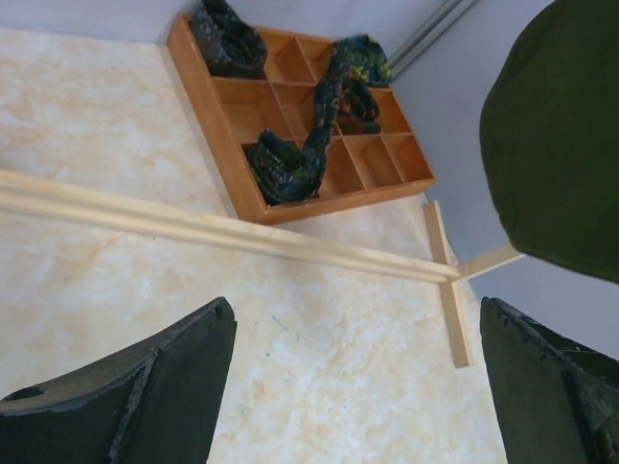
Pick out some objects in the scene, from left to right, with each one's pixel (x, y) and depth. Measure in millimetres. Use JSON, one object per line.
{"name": "dark patterned cloth", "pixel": [230, 47], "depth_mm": 529}
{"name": "dark patterned cloth", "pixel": [283, 171], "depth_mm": 502}
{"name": "dark green cloth", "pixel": [284, 171], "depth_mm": 502}
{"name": "dark green cloth", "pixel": [359, 113], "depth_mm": 663}
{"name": "dark green cloth", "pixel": [360, 56], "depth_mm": 726}
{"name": "wooden compartment box", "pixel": [361, 169], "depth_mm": 691}

